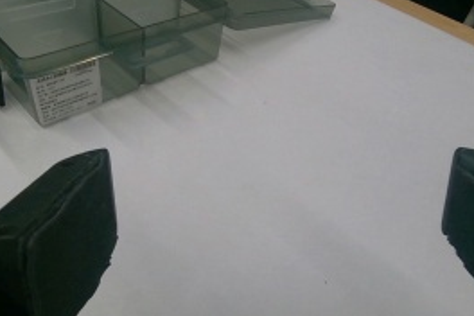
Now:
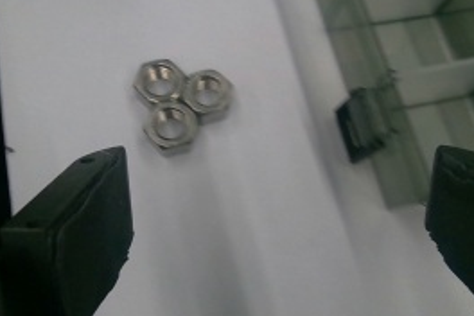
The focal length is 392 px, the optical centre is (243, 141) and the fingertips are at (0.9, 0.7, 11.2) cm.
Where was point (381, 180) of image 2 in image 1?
[28, 108]
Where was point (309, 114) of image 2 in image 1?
out of view
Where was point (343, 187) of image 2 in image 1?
out of view
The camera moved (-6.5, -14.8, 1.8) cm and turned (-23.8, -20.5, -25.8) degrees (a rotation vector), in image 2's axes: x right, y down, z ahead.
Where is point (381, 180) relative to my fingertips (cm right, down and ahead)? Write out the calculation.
Match in image 1: (28, 108)
Lens distortion: small
Corrected for the turn = (28, 108) rotated by (23.8, 20.5, 25.8) degrees = (237, -123)
Parallax in y = -123 - 180 = -303 px
Pixels from centre = -123 - 141 = -264 px
Depth = (focal length · move down - pixels from centre · move ahead) / parallax = (392 · (-14.8) - (-264) · 1.8) / (-303) = (-5801.6 - (-475.2)) / (-303) = -5326.4 / (-303) = 17.6 cm
Right of the camera = (x - centre x) · depth / focal length = (381 - 243) · 17.6 / 392 = 6.2 cm
Down from the camera = (y - centre y) · depth / focal length = (180 - 141) · 17.6 / 392 = 1.8 cm
Offset = (right, down, depth) - fingertips = (6.2, 1.8, 17.6) - (0.9, 0.7, 11.2) = (5.3, 1.1, 6.4) cm
Between the fingers? no
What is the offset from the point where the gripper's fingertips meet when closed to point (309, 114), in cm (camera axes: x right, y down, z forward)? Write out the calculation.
Match in image 1: out of view, so can't triangulate
Depth ≈ 18.7 cm
Right of the camera = (x - centre x) · depth / focal length = (309 - 243) · 18.7 / 392 = 3.1 cm
Down from the camera = (y - centre y) · depth / focal length = (114 - 141) · 18.7 / 392 = -1.3 cm
Offset = (right, down, depth) - fingertips = (3.1, -1.3, 18.7) - (0.9, 0.7, 11.2) = (2.2, -2.0, 7.5) cm
Between the fingers? no
